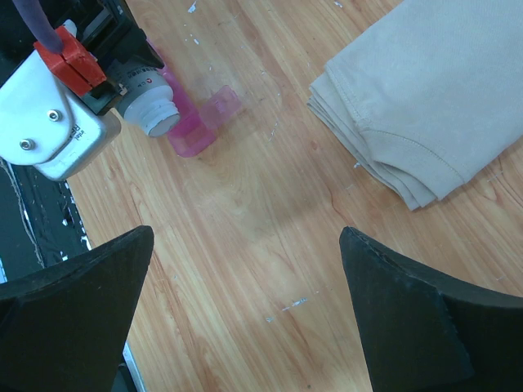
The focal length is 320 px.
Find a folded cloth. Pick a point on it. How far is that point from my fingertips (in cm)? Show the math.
Where the fingertips would meet: pixel (245, 235), depth ≈ 14.9 cm
Folded cloth: pixel (425, 91), depth ≈ 25.3 cm
Forward = object depth - fingertip depth = 25.3 - 14.9 = 10.4 cm
Right of the fingertips ≈ 14.0 cm
Down from the fingertips ≈ -10.2 cm
Distance = sqrt(forward^2 + right^2 + down^2) = sqrt(10.4^2 + 14.0^2 + (-10.2)^2) = 20.2 cm
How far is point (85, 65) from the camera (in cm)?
12.5
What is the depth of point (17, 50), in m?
0.179
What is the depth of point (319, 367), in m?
0.274
